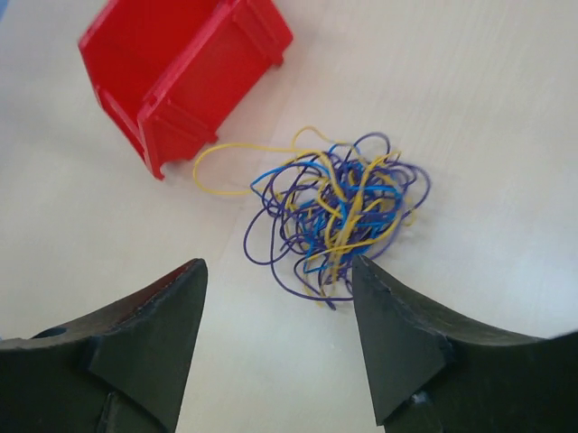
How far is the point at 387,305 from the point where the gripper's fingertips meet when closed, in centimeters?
6.2

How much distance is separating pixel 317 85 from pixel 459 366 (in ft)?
0.908

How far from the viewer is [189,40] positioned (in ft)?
1.174

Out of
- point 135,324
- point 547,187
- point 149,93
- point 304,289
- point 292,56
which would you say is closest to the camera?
point 135,324

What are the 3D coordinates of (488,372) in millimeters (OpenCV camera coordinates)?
(27, 21, 48)

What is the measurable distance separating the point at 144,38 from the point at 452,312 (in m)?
0.354

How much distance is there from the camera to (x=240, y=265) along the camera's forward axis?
296 mm

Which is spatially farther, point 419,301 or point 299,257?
point 299,257

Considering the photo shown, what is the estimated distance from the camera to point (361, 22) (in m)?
0.290

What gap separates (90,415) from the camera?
2.61 inches

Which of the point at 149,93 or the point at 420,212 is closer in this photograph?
the point at 420,212

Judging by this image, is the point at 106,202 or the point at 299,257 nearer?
the point at 299,257

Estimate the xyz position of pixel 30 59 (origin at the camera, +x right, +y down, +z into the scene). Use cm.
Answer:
(-34.5, -21.2, 46.8)

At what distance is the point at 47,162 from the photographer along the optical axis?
16.44 inches

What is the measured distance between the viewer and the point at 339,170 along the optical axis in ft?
0.856

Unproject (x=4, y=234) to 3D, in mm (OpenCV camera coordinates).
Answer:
(-345, 19, 425)

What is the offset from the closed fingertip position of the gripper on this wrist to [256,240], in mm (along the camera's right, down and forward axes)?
(-23, -2, 145)

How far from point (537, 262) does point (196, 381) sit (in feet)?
0.871

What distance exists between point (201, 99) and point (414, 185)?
6.98 inches

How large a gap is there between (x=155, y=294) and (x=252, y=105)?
0.250 meters

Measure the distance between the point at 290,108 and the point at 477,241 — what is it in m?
0.178

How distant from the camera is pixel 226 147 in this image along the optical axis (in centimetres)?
32.2

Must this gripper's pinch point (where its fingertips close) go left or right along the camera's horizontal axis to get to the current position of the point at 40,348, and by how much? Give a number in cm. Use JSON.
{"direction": "left", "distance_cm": 3.4}

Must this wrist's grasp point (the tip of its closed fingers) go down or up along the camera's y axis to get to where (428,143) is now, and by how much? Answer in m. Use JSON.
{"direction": "up", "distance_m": 0.073}

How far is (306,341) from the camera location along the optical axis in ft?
0.867

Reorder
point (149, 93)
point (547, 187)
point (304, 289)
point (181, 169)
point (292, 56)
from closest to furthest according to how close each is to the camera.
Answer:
point (547, 187)
point (304, 289)
point (292, 56)
point (181, 169)
point (149, 93)

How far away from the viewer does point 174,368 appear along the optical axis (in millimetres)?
108
